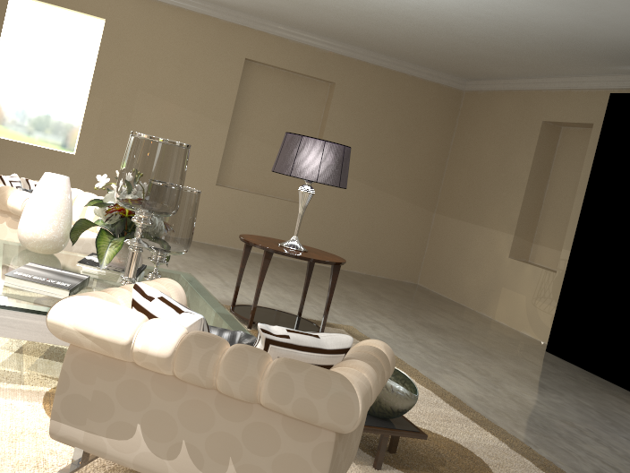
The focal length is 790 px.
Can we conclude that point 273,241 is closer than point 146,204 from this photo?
No

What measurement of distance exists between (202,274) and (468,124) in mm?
3923

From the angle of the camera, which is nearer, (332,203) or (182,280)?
(182,280)

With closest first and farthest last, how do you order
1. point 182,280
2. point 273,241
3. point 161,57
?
1. point 273,241
2. point 182,280
3. point 161,57

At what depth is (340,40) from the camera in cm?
819

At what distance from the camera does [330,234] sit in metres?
8.64

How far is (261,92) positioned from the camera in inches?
324

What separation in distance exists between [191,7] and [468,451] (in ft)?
18.4

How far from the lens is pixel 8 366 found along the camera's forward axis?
2.99m

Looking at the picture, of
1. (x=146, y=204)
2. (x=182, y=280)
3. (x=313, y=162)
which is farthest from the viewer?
(x=182, y=280)

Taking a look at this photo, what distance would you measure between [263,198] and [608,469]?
5130 millimetres

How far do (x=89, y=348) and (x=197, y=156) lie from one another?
6.05 meters

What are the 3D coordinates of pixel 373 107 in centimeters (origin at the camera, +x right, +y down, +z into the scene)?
(63, -139, 858)

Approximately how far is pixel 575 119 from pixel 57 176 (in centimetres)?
501

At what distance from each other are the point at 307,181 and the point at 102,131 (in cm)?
348

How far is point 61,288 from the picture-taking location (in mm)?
2986

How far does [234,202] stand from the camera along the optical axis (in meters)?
8.18

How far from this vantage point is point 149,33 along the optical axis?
7576 mm

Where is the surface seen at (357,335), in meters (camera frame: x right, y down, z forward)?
(0.28, 0.65, 5.28)

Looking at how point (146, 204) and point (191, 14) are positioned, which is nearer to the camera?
point (146, 204)

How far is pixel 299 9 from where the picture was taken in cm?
701

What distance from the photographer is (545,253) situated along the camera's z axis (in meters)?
7.60

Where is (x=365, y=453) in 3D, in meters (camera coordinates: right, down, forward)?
(0.19, 0.82, 3.07)
